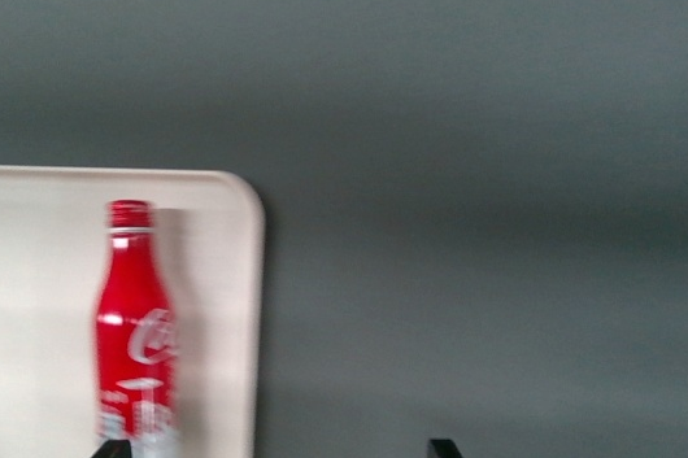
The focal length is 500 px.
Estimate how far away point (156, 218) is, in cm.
35.3
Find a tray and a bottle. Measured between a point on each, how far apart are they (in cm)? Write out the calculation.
Tray: pixel (1, 244), depth ≈ 37.1 cm
Bottle: pixel (134, 321), depth ≈ 30.4 cm
Offset across the image ≈ 13.3 cm
Depth offset = 37.1 - 30.4 = 6.7 cm
Distance = sqrt(offset across the image^2 + depth offset^2) = sqrt(13.3^2 + 6.7^2) = 14.9 cm
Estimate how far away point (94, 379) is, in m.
0.363
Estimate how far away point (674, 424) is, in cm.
30.7
